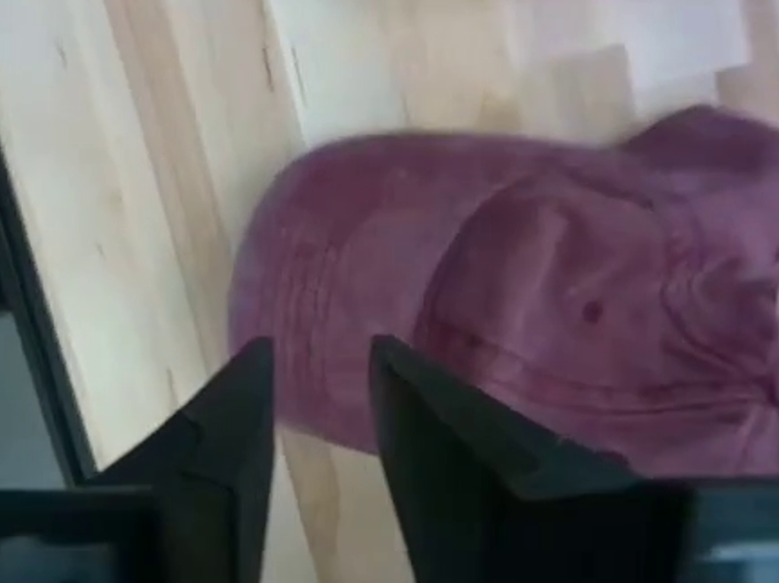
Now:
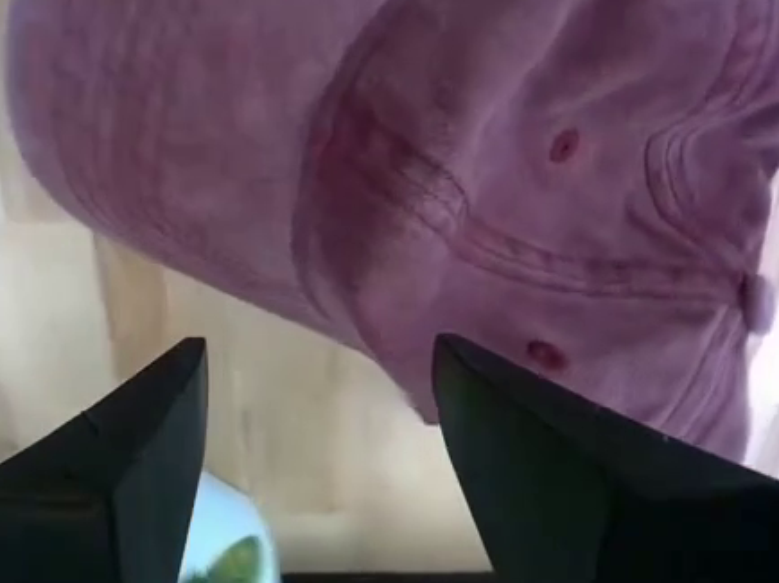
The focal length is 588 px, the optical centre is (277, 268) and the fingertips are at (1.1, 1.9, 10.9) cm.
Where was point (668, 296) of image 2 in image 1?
[709, 405]
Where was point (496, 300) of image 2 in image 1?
[573, 427]
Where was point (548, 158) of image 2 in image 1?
[584, 321]
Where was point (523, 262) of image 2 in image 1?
[587, 398]
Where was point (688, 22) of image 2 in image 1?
[631, 234]
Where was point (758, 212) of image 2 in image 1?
[771, 328]
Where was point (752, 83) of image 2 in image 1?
[694, 255]
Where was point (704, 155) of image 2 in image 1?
[710, 293]
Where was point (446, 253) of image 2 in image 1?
[519, 400]
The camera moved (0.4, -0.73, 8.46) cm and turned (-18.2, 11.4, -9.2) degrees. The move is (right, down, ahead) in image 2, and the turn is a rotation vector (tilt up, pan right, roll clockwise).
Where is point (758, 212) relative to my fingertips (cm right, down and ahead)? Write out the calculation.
Match in image 1: (771, 328)
Lens distortion: small
Without the rotation = (771, 328) rotated by (18.2, -11.4, 9.2) degrees = (598, 204)
Parallax in x = 598 - 758 = -160 px
Pixels from centre = 598 - 277 = 321 px
Depth = (focal length * move right - pixels from centre * move ahead) / parallax = (588 * 0.4 - 321 * 8.46) / (-160) = (235.2 - 2715.66) / (-160) = -2480.46 / (-160) = 15.5 cm
Right of the camera = (x - centre x) * depth / focal length = (758 - 277) * 15.5 / 588 = 12.7 cm
Down from the camera = (y - centre y) * depth / focal length = (212 - 268) * 15.5 / 588 = -1.5 cm
From the fingertips = (right, down, depth) - fingertips = (12.7, -1.5, 15.5) - (1.1, 1.9, 10.9) = (11.6, -3.4, 4.6) cm
If I closed now, would that point be between the fingertips? no
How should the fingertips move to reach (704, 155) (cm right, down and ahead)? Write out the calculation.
Match in image 1: (710, 293)
Lens distortion: small
Without the rotation = (710, 293) rotated by (18.2, -11.4, 9.2) degrees = (563, 165)
Parallax in x = 563 - 704 = -141 px
Pixels from centre = 563 - 277 = 286 px
Depth = (focal length * move right - pixels from centre * move ahead) / parallax = (588 * 0.4 - 286 * 8.46) / (-141) = (235.2 - 2419.56) / (-141) = -2184.36 / (-141) = 15.5 cm
Right of the camera = (x - centre x) * depth / focal length = (704 - 277) * 15.5 / 588 = 11.3 cm
Down from the camera = (y - centre y) * depth / focal length = (155 - 268) * 15.5 / 588 = -3.0 cm
From the fingertips = (right, down, depth) - fingertips = (11.3, -3.0, 15.5) - (1.1, 1.9, 10.9) = (10.2, -4.9, 4.6) cm
If I closed now, would that point be between the fingertips? no
